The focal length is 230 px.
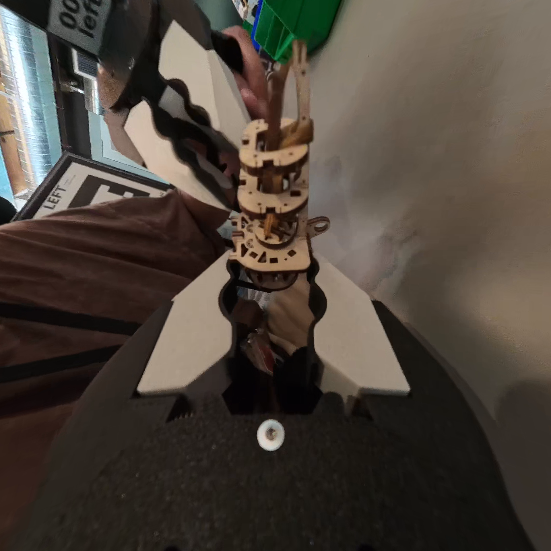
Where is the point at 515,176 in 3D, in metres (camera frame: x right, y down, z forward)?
(0.092, -0.038, 0.089)

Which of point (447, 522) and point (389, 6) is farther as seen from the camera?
point (389, 6)

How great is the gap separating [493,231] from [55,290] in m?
0.38

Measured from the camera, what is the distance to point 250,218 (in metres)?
0.10

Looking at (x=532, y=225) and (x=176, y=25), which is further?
(x=176, y=25)

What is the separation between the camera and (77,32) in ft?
0.48

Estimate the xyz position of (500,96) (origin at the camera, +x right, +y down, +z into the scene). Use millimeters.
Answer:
(97, -78, 100)

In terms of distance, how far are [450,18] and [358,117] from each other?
3.15 inches

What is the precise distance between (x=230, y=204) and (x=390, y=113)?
0.470ft

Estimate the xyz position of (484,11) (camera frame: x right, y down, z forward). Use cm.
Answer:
(10.5, -13.3, 11.6)

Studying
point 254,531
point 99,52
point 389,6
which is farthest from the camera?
point 389,6

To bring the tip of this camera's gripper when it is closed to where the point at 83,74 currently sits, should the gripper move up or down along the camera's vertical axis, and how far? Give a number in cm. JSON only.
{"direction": "up", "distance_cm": 280.4}

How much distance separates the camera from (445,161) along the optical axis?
0.388 feet

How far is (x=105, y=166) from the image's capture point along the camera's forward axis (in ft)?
2.09

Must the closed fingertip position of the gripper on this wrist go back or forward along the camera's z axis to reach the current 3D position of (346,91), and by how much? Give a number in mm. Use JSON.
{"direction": "forward", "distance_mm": 97}

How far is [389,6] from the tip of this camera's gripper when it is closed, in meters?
0.25

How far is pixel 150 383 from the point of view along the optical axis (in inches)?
2.50

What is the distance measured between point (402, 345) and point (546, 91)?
109 millimetres

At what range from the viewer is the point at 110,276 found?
0.30m

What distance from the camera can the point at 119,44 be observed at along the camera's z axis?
0.15 m

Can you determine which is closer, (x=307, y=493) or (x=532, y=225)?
(x=307, y=493)

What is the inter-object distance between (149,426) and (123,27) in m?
0.22

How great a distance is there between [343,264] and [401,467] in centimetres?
14.8

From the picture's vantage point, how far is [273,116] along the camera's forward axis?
80 millimetres

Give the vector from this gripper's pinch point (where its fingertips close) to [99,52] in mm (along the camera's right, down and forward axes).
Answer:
(-120, -138, 6)

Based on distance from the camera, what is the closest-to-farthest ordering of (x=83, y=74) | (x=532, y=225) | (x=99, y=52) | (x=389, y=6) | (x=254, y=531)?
1. (x=254, y=531)
2. (x=532, y=225)
3. (x=99, y=52)
4. (x=389, y=6)
5. (x=83, y=74)

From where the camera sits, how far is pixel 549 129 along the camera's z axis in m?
0.08
